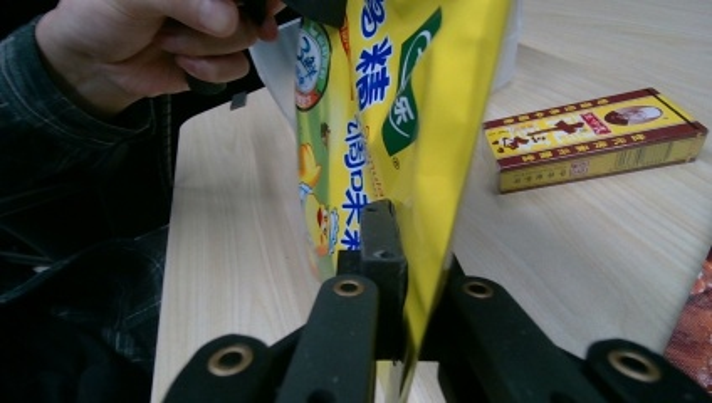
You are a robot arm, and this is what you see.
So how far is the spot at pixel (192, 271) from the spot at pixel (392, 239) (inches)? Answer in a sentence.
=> A string stretched from the spot at pixel (192, 271) to the spot at pixel (392, 239) would measure 9.7 inches.
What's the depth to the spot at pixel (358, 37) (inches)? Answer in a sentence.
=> The spot at pixel (358, 37) is at a depth of 4.2 inches.
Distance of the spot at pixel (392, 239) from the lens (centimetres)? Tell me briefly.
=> The depth of the spot at pixel (392, 239) is 8.4 centimetres.
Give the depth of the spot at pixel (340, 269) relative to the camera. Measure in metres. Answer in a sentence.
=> The camera is separated from the spot at pixel (340, 269) by 0.088 metres.
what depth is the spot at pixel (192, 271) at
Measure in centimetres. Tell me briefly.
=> The spot at pixel (192, 271) sits 28.4 centimetres from the camera.
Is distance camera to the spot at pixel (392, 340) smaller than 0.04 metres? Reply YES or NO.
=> NO.
